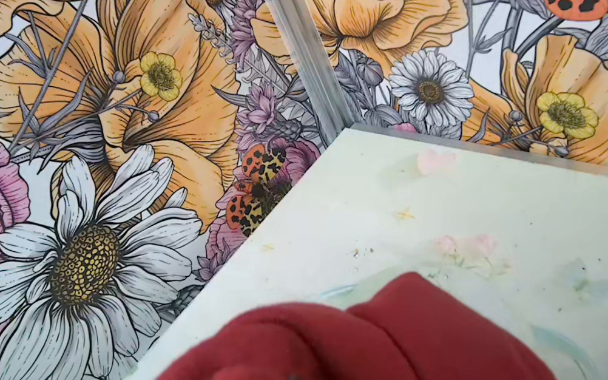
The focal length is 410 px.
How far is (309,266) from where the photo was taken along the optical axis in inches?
21.08

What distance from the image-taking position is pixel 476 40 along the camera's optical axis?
1.594 ft

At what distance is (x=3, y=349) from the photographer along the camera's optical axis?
48.0cm

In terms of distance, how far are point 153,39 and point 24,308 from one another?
1.157 ft

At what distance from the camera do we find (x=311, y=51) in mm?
655

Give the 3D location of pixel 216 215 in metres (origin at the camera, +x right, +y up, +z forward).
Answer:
(-0.142, -0.037, 0.643)

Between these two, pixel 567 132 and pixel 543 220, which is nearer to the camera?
pixel 543 220

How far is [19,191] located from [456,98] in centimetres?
56.2

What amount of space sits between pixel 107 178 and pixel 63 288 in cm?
14.2

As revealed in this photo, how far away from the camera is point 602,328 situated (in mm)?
361

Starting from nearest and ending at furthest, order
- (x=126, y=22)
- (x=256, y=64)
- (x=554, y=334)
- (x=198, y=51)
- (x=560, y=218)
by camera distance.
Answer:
(x=554, y=334)
(x=560, y=218)
(x=126, y=22)
(x=198, y=51)
(x=256, y=64)

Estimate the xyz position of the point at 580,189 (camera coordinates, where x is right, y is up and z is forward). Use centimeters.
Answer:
(29.1, 0.2, 45.4)

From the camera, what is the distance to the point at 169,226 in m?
0.592

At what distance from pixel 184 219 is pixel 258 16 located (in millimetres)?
310

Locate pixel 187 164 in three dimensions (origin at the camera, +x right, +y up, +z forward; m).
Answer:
(-0.175, 0.035, 0.588)

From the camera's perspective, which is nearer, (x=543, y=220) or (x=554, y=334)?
(x=554, y=334)

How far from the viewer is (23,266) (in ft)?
1.553

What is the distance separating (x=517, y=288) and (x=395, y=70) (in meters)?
0.326

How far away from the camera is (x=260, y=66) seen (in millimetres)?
633

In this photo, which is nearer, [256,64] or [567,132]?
[567,132]

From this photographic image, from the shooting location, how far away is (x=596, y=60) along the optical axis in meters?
0.418

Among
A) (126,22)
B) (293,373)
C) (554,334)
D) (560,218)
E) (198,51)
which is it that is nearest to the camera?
(293,373)

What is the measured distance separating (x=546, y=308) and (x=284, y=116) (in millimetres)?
448
